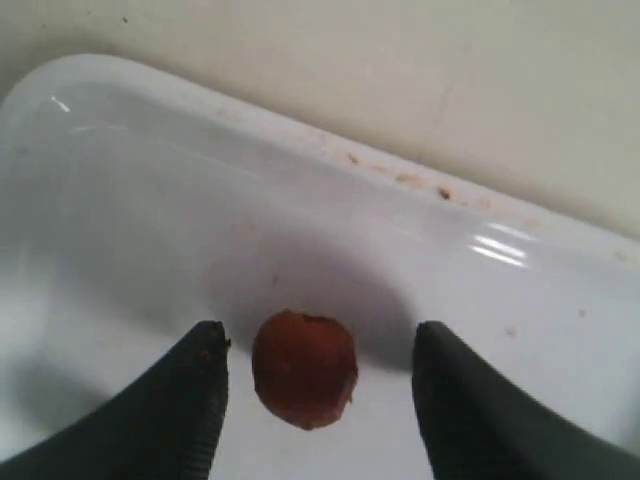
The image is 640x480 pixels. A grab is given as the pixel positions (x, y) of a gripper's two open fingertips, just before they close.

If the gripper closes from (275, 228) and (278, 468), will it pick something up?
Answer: Yes

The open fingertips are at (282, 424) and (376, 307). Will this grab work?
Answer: Yes

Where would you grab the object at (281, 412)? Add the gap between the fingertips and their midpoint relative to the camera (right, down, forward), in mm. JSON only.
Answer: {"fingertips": [[217, 321], [400, 388]], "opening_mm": 49, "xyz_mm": [-3, 34, 126]}

